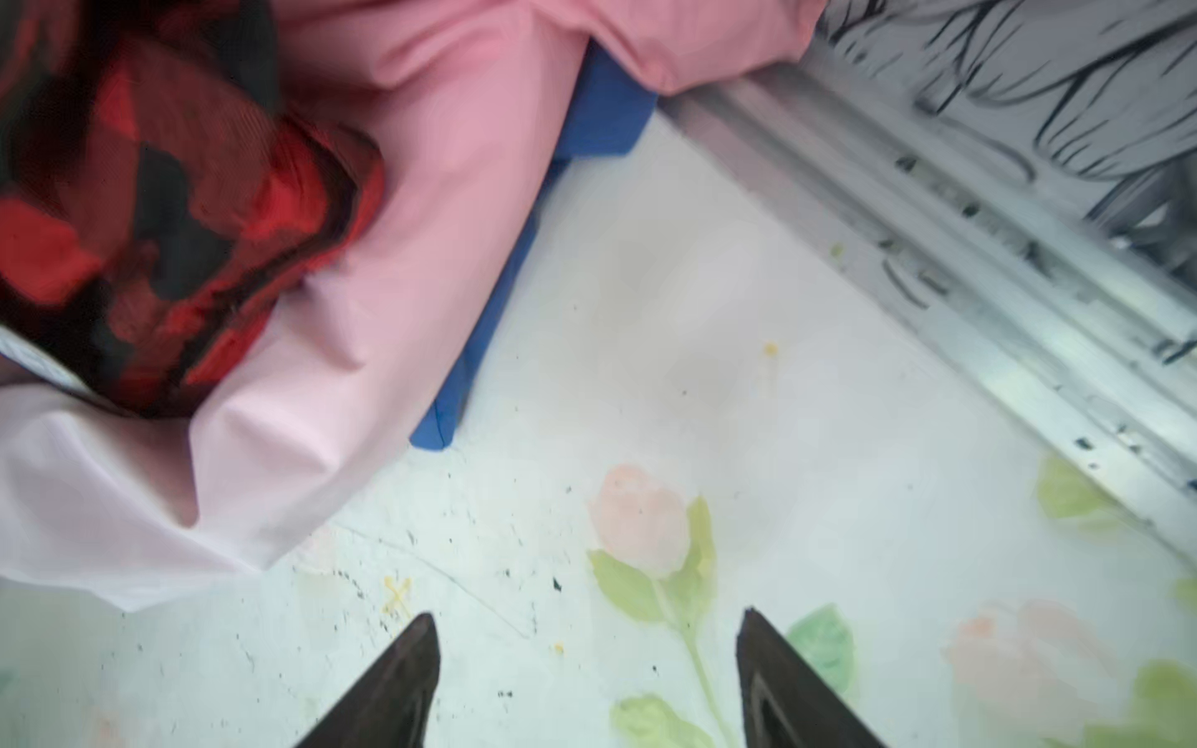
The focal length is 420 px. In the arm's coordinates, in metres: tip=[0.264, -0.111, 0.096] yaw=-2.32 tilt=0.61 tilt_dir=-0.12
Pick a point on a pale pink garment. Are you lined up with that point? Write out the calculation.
Pale pink garment: pixel (139, 507)
Going straight down, the gripper lands at: (664, 522)
Gap right in the image ≈ -0.160 m
Gap up in the image ≈ 0.014 m
Image right, in the arm's axes = (cos(yaw), sin(yaw)) = (cos(-2.32), sin(-2.32)) = (-0.681, -0.732)
Image up, in the arm's axes = (-sin(yaw), cos(yaw)) = (0.732, -0.681)
Move = gap right × image right + gap up × image up = -0.160 × (-0.681, -0.732) + 0.014 × (0.732, -0.681) = (0.119, 0.108) m
Target = tip + move = (0.264, -0.111) + (0.119, 0.108) = (0.383, -0.003) m
Distance to move = √(0.119² + 0.108²) = 0.161 m
Lined up (within 0.02 m)? 0.161 ≥ 0.02, so no
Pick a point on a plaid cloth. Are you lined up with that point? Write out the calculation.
Plaid cloth: pixel (176, 196)
Going straight down, the gripper lands at: (664, 522)
Gap right in the image ≈ -0.112 m
Gap up in the image ≈ 0.101 m
Image right, in the arm's axes = (cos(yaw), sin(yaw)) = (cos(-2.32), sin(-2.32)) = (-0.681, -0.732)
Image up, in the arm's axes = (-sin(yaw), cos(yaw)) = (0.732, -0.681)
Move = gap right × image right + gap up × image up = -0.112 × (-0.681, -0.732) + 0.101 × (0.732, -0.681) = (0.150, 0.013) m
Target = tip + move = (0.264, -0.111) + (0.150, 0.013) = (0.414, -0.098) m
Distance to move = √(0.150² + 0.013²) = 0.151 m
Lined up (within 0.02 m)? 0.151 ≥ 0.02, so no
